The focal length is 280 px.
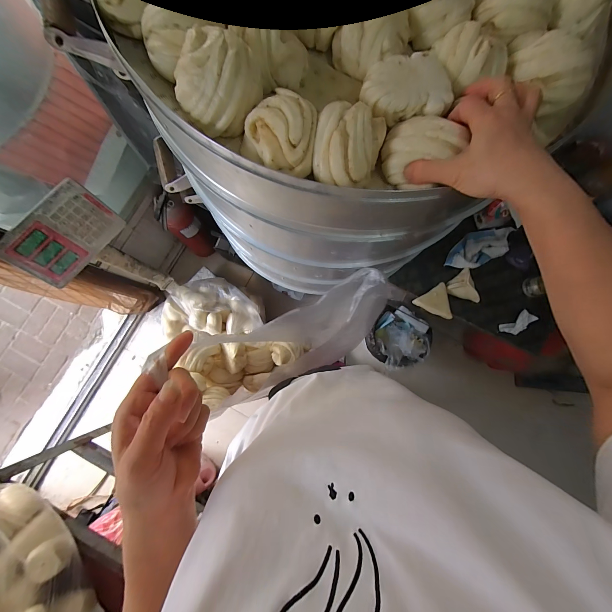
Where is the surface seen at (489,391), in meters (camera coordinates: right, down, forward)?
(0.837, 0.391, 1.266)

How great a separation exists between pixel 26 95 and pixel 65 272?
487 mm

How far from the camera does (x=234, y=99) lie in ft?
0.977

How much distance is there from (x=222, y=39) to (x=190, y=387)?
34.1 cm

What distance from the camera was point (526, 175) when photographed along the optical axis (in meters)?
0.244

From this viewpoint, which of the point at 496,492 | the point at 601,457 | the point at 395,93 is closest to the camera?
the point at 496,492

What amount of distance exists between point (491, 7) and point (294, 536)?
1.929 feet

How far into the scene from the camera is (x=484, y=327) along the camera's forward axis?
34.10 inches

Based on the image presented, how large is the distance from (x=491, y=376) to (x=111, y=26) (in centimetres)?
154.8

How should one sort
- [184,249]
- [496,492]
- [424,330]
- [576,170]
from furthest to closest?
[184,249]
[424,330]
[576,170]
[496,492]

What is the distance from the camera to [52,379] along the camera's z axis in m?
1.400

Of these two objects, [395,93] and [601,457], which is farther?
[395,93]

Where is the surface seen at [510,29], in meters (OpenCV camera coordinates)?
(0.247, -0.333, 0.335)

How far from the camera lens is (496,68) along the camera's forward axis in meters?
0.325

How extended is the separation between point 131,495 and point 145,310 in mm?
1264

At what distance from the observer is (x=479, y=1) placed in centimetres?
34.9

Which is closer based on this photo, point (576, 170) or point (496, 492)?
point (496, 492)

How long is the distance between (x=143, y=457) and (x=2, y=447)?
1.941m

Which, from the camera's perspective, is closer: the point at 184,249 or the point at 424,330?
the point at 424,330

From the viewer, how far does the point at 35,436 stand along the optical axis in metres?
1.210

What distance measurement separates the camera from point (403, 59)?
1.054 feet

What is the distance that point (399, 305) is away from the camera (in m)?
1.103

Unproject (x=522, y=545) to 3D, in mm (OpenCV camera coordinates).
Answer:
(115, 128, 148)
